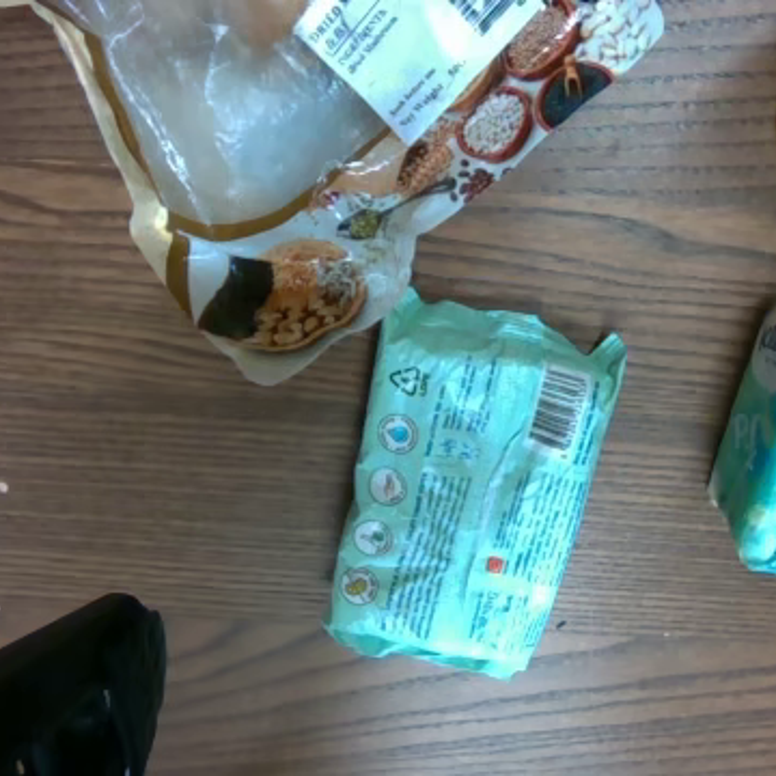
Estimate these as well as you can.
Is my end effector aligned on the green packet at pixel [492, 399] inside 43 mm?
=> Yes.
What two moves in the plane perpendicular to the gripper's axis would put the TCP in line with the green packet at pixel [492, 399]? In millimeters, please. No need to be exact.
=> 1 to the right / 27 down
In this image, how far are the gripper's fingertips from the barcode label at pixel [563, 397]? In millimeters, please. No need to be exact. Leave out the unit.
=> 129
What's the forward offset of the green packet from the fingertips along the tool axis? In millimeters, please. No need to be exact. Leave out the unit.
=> 123
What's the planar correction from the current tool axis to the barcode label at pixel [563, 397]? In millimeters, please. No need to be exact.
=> 23 to the right / 26 down
